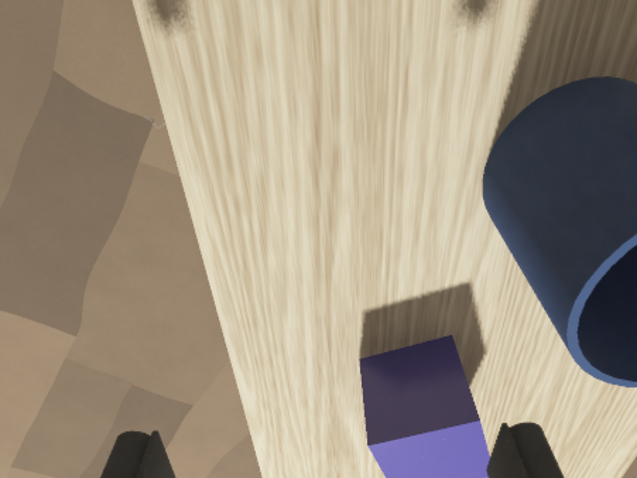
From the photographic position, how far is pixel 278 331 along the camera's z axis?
24.5 cm

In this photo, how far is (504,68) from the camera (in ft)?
0.557

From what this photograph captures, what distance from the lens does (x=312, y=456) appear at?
0.315m

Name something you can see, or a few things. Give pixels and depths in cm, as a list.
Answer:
- cube (423, 417): 21.4 cm
- mug (626, 187): 11.9 cm

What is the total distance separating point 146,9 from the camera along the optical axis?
0.524ft

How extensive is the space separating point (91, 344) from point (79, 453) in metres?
0.117

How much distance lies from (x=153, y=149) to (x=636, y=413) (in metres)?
0.338

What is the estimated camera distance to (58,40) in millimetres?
168

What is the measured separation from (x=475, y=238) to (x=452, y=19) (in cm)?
9.5

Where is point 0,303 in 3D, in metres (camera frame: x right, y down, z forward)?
(-0.162, 0.034, 0.236)

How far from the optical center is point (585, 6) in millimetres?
158

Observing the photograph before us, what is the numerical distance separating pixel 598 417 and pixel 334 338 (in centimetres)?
19.9

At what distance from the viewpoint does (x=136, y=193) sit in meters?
0.201

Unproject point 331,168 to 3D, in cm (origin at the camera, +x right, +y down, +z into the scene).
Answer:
(0.5, -2.9, 19.2)

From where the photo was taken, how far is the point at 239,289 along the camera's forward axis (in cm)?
22.8
